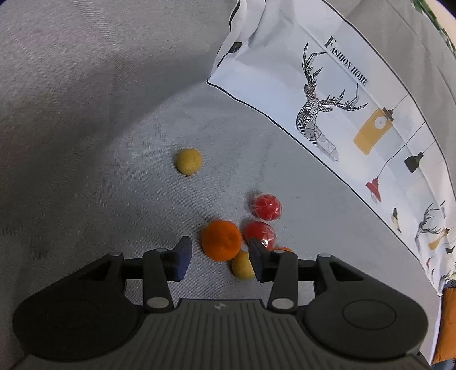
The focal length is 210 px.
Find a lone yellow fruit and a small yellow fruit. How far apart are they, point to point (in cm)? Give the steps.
Lone yellow fruit: pixel (189, 162), depth ~ 21.1 cm
Small yellow fruit: pixel (242, 266), depth ~ 19.3 cm
Gap in the image plane ~ 11.4 cm
Depth gap = 21.1 - 19.3 = 1.8 cm
Total distance = sqrt(gap in the image plane**2 + depth gap**2) = sqrt(11.4**2 + 1.8**2) = 11.5 cm
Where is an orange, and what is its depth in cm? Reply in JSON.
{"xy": [222, 240], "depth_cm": 18.7}
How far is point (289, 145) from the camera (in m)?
0.327
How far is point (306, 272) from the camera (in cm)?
9.0
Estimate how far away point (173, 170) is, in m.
0.218
